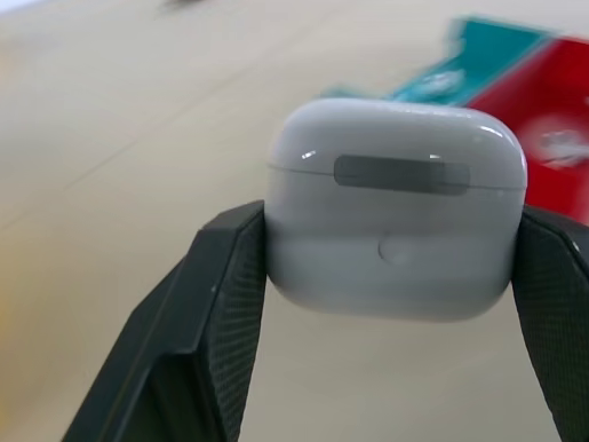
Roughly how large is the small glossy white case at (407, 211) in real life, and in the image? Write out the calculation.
Real size ≈ 4.9 cm
Endpoints: (266, 197), (518, 223)
Size in the image = √((518 − 266)² + (223 − 197)²) = 253 px
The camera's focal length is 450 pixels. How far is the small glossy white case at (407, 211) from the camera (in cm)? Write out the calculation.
Depth = focal length × real size / size in the image = 450 × 4.9 / 253 = 8.7 cm
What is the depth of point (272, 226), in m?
0.090
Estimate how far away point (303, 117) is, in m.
0.086
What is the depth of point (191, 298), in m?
0.064
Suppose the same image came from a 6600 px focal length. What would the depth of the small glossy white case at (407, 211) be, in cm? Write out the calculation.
Depth = focal length × real size / size in the image = 6600 × 4.9 / 253 = 127.8 cm
